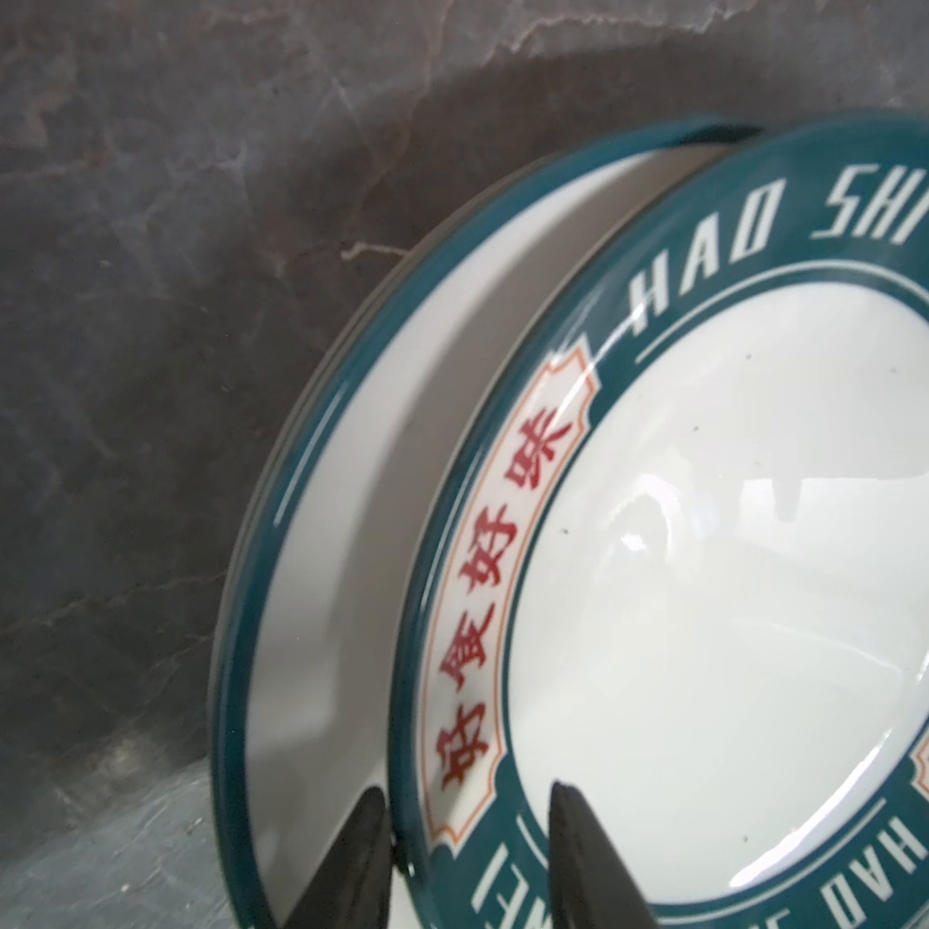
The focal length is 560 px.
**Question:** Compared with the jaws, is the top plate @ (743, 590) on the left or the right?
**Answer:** Right.

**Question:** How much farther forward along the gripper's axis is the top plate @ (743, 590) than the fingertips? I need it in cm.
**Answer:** About 4.8 cm.

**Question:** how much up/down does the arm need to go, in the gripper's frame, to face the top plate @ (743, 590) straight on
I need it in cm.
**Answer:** 0.7 cm up.

